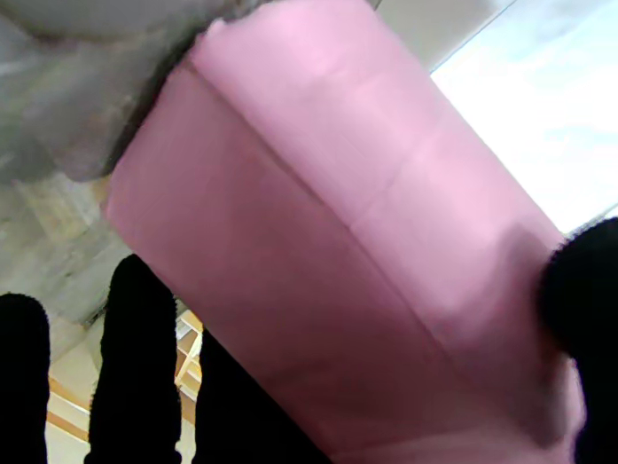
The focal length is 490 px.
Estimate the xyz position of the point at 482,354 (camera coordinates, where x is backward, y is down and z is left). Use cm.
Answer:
(-8.1, 2.0, -2.7)

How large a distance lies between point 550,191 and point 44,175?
66.83 inches

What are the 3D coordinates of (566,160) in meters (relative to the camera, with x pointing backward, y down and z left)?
(-1.584, -0.211, -0.758)

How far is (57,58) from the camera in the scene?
60 millimetres

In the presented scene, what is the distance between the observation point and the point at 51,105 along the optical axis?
68 mm

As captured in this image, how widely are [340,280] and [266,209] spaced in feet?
0.054

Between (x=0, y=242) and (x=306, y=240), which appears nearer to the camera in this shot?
(x=306, y=240)

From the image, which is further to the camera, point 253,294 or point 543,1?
point 543,1

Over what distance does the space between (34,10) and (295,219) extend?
0.043 meters

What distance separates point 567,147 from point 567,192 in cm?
13.2

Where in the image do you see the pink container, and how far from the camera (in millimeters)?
(341, 247), 75 millimeters

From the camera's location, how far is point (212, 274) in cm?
8.4

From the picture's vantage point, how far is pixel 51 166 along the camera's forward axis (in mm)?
86

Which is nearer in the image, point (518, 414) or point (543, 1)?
point (518, 414)

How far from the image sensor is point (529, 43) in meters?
1.583

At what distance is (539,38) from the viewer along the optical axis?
1.581 metres

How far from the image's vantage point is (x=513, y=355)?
83 mm

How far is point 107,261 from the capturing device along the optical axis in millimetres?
216
